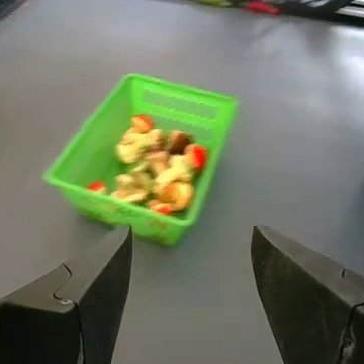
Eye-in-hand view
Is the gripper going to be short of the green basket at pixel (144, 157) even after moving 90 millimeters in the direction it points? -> yes
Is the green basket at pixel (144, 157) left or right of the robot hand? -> left
